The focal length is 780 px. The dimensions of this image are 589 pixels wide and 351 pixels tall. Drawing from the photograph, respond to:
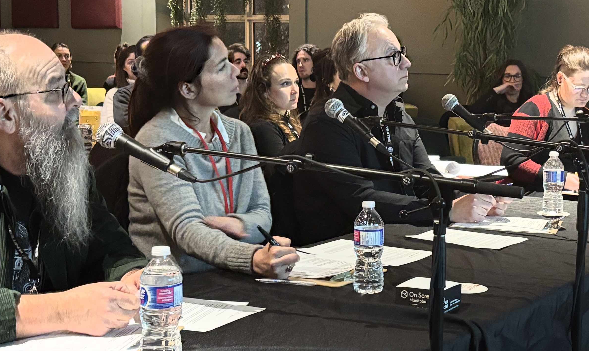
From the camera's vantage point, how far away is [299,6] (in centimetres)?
821

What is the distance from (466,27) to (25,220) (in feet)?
18.8

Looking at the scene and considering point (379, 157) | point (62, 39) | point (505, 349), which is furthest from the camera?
point (62, 39)

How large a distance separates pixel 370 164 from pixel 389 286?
0.97m

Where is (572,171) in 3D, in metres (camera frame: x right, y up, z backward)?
(1.43, 0.02, -4.09)

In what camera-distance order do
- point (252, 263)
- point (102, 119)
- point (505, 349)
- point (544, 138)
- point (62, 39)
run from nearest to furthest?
point (505, 349), point (252, 263), point (544, 138), point (102, 119), point (62, 39)

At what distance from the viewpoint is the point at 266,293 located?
5.87 ft

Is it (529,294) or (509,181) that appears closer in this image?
(529,294)

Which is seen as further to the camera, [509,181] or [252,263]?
[509,181]

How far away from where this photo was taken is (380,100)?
114 inches

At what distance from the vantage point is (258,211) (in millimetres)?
2473

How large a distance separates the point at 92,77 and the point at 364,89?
7689mm

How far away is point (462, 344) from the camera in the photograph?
1.53 m

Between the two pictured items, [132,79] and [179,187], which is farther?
[132,79]

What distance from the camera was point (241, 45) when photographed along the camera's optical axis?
22.2 ft

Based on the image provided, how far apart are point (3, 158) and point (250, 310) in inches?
24.0

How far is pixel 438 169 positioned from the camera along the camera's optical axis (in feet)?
11.2

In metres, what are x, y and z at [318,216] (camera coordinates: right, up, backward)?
(0.08, -0.15, -2.78)

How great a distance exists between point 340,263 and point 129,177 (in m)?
0.74

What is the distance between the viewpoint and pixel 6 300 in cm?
140

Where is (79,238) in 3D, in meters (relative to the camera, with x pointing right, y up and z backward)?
(-0.48, -0.14, -1.73)

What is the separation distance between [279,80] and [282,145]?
1.75 feet

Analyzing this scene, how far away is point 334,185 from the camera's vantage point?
2.67 meters
